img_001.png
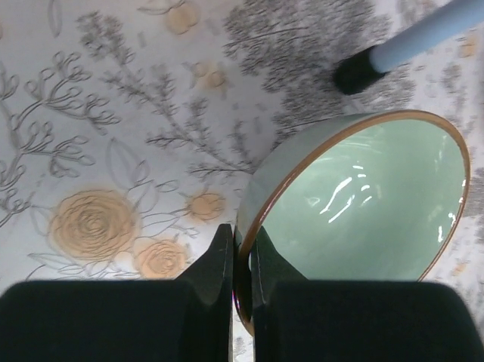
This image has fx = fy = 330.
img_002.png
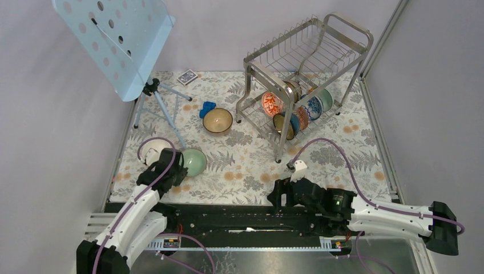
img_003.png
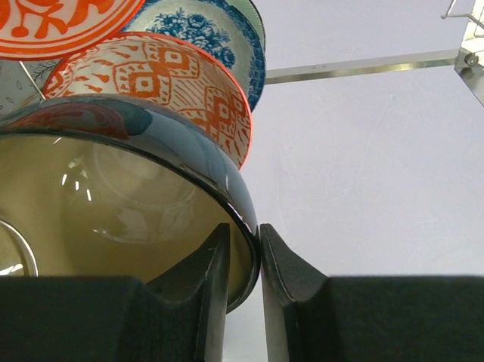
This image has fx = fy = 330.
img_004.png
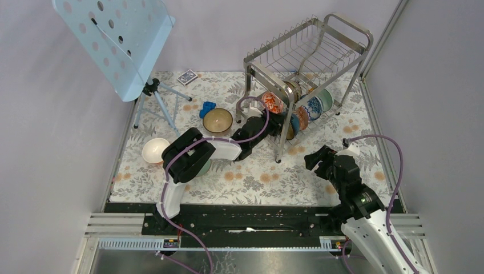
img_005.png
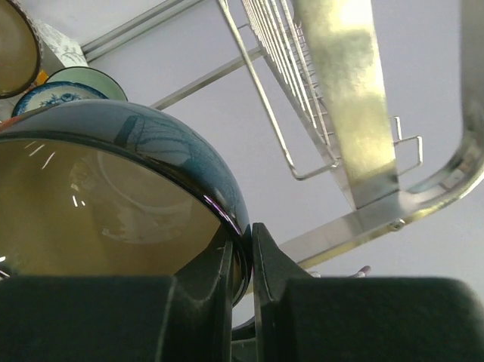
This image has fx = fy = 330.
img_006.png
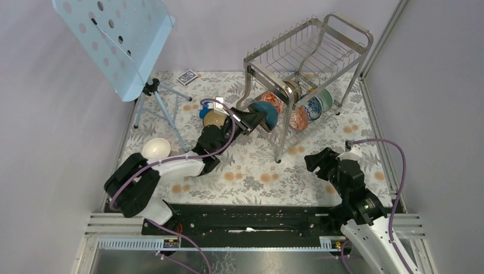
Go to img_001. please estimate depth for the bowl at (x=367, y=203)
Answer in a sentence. From where the picture was taken, the bowl at (x=367, y=203) is about 170 mm away.
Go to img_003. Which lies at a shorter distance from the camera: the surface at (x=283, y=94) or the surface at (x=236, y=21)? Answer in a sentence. Of the surface at (x=236, y=21) and the surface at (x=283, y=94), the one nearer the lens is the surface at (x=236, y=21).
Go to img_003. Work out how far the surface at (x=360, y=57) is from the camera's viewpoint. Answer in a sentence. From where the picture was taken, the surface at (x=360, y=57) is about 556 mm away.
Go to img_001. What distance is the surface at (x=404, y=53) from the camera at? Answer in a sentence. The distance from the camera to the surface at (x=404, y=53) is 146 mm.
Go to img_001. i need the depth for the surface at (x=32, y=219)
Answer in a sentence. The scene depth at the surface at (x=32, y=219) is 149 mm.
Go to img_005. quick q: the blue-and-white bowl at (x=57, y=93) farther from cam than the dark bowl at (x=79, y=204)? Yes
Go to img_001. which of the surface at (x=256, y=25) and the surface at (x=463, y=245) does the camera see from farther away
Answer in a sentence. Of the surface at (x=256, y=25) and the surface at (x=463, y=245), the more remote from the camera is the surface at (x=463, y=245).
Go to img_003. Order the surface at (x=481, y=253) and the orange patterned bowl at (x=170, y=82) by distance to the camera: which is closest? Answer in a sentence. Between the orange patterned bowl at (x=170, y=82) and the surface at (x=481, y=253), the nearer to the camera turns out to be the orange patterned bowl at (x=170, y=82).
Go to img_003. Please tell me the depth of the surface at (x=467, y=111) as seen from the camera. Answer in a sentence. The estimated depth of the surface at (x=467, y=111) from the camera is 525 mm.
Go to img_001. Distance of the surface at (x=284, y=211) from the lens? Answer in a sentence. Measured from the camera, the surface at (x=284, y=211) is 159 mm away.
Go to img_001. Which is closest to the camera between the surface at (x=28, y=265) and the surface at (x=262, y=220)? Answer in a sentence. Between the surface at (x=262, y=220) and the surface at (x=28, y=265), the nearer to the camera turns out to be the surface at (x=262, y=220).
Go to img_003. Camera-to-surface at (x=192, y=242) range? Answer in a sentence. Relative to the camera, the surface at (x=192, y=242) sits at a depth of 165 mm.
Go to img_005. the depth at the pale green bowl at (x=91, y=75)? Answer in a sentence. From the lens, the pale green bowl at (x=91, y=75) is about 417 mm away.
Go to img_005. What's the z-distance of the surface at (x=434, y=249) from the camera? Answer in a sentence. From the lens, the surface at (x=434, y=249) is about 660 mm away.
